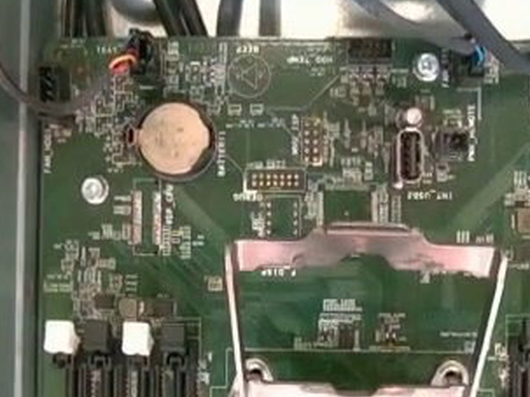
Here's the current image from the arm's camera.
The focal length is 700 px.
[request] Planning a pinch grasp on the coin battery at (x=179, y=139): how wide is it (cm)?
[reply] 2 cm
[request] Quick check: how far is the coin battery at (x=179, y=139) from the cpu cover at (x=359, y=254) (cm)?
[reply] 6 cm
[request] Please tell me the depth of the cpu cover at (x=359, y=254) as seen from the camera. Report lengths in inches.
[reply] 7 in
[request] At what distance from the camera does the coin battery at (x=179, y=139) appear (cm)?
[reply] 19 cm
